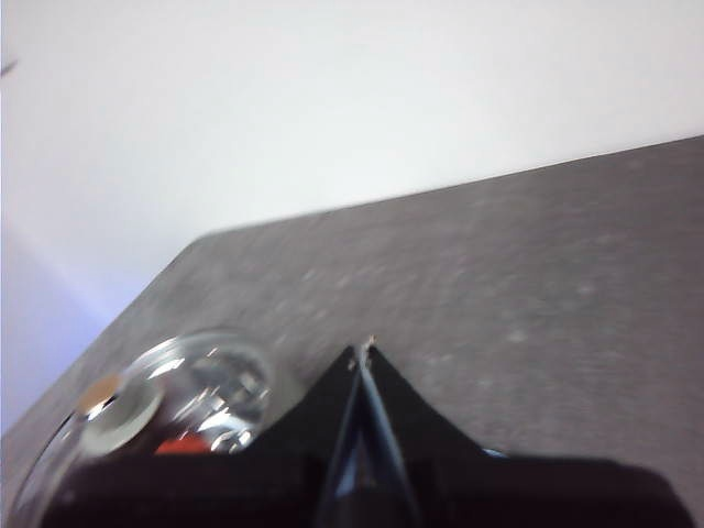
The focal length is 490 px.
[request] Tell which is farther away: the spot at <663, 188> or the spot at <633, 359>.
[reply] the spot at <663, 188>
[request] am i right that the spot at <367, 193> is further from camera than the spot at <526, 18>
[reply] yes
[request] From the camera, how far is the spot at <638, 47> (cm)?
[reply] 60.3 cm
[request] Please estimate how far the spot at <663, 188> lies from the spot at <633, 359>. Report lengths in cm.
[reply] 26.0 cm
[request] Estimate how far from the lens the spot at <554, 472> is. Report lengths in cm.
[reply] 5.6 cm
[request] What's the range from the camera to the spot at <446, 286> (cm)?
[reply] 61.3 cm
